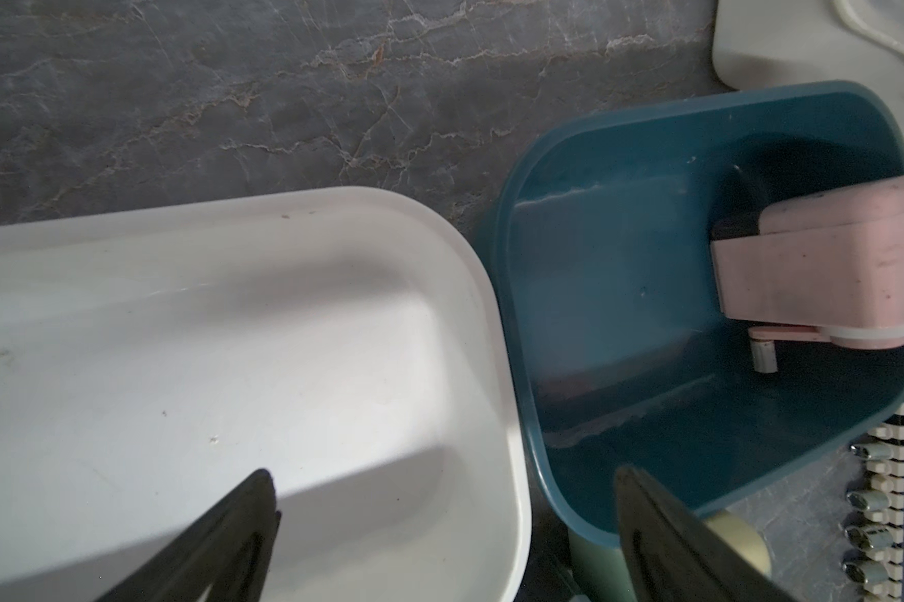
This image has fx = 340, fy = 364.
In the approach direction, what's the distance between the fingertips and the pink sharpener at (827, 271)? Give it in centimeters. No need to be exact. 10
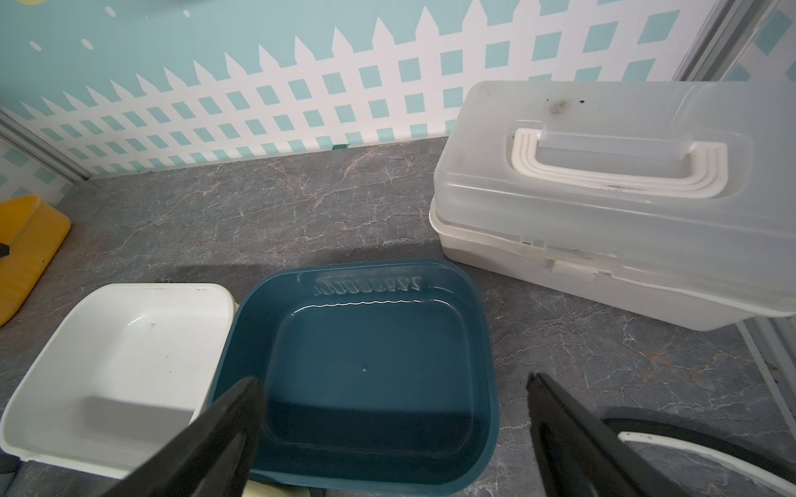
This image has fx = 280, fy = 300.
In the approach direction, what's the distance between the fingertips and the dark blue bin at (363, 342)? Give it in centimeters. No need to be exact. 16
